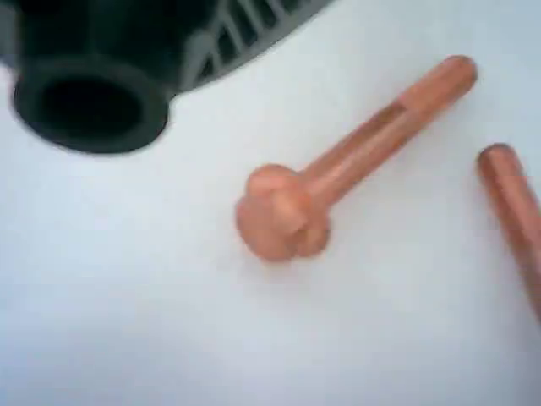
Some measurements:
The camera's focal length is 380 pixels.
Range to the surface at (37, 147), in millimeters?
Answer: Approximately 170 millimeters.
